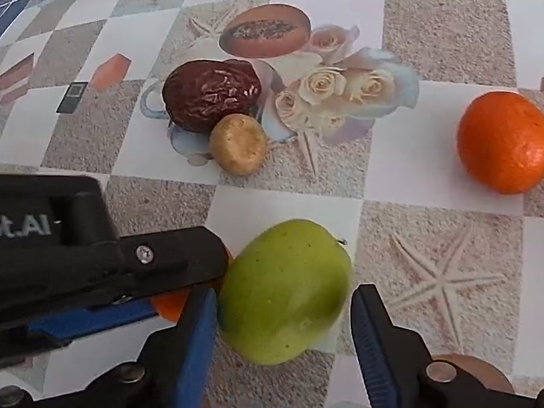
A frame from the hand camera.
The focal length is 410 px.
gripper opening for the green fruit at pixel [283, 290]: 0.046 metres
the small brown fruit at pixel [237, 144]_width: 0.025 metres
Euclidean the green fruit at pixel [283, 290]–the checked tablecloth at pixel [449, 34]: 0.148 metres
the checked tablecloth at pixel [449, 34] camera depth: 0.177 metres
